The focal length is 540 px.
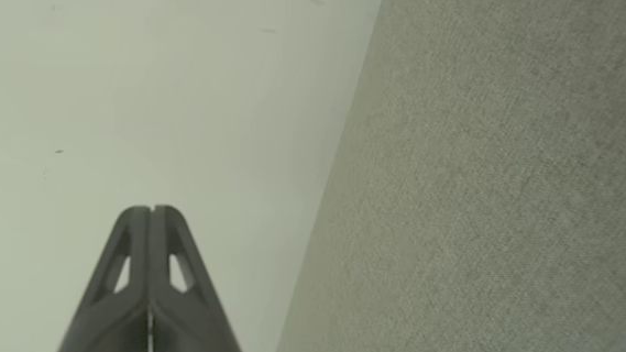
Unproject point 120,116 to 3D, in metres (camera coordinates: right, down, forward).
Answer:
(-0.187, -0.059, 0.509)

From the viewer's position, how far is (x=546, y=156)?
8.40 inches

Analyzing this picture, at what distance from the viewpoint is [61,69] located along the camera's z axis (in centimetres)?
46.6

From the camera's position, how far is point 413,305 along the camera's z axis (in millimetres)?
297

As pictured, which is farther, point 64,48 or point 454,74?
point 64,48

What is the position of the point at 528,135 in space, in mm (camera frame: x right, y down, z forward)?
(76, -15, 223)

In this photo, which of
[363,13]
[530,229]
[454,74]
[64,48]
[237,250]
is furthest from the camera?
[237,250]

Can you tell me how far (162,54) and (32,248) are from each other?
0.267 metres

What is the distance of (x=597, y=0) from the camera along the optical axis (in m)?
0.195

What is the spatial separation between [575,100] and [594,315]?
68 mm

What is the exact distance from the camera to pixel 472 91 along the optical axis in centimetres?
26.1

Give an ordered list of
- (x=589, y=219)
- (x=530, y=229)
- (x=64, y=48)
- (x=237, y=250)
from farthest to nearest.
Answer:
(x=237, y=250), (x=64, y=48), (x=530, y=229), (x=589, y=219)

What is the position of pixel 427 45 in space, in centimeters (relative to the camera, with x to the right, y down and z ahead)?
(5.8, -6.8, 30.7)

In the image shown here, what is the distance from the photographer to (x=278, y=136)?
57.4cm

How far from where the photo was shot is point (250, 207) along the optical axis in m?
0.614

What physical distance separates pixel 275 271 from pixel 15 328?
0.328 m

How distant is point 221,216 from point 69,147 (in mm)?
187

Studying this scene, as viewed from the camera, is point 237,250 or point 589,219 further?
point 237,250

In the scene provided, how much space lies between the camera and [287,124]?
1.866 ft

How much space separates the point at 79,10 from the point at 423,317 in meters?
0.368

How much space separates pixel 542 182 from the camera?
213mm

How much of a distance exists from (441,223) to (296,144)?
32.3cm
